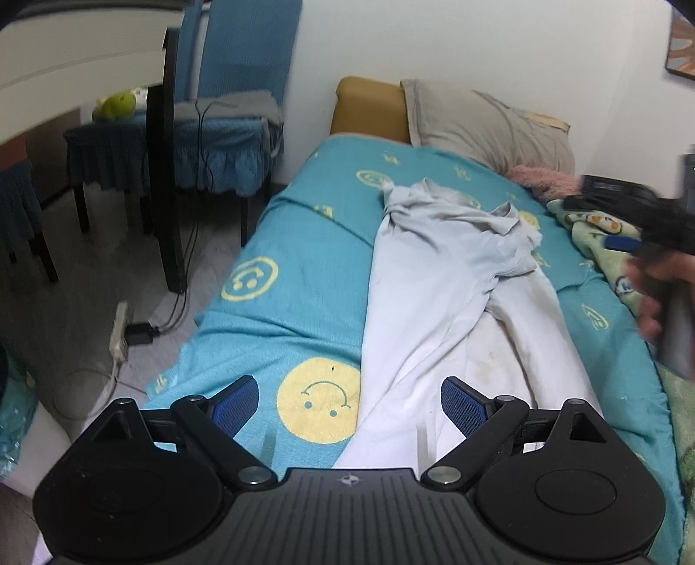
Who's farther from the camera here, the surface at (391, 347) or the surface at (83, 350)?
The surface at (83, 350)
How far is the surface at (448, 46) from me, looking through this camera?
Around 850 mm
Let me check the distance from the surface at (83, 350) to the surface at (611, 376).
Around 1077 mm
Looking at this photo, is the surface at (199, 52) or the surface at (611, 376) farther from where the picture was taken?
The surface at (199, 52)
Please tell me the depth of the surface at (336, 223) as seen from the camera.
Around 446 mm
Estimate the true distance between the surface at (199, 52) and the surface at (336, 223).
Around 1102 mm
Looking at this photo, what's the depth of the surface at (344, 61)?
Around 932 mm
